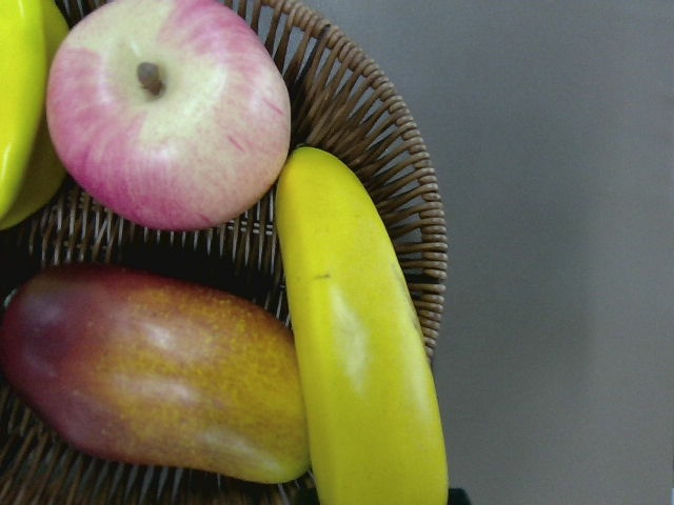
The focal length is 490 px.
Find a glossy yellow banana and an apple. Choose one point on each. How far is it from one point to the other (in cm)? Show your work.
Glossy yellow banana: pixel (369, 386), depth ~ 13.0 cm
Apple: pixel (170, 100), depth ~ 14.7 cm
Difference in the image plane ~ 10.1 cm
Depth difference = 14.7 - 13.0 = 1.7 cm
Distance = sqrt(difference in the image plane**2 + depth difference**2) = sqrt(10.1**2 + 1.7**2) = 10.2 cm
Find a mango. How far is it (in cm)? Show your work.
Position in the image: (151, 368)
Edges: (144, 463), (172, 278)
Size in pixels = sqrt((172 - 144)**2 + (463 - 278)**2) = 187 px
Real size ~ 6.2 cm
Distance from the camera = focal length * real size / size in pixels = 490 * 6.2 / 187 = 16.2 cm
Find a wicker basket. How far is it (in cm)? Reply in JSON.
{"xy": [350, 113], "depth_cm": 20.4}
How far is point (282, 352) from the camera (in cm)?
16.2
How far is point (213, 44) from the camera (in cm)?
15.1
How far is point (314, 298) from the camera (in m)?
0.14
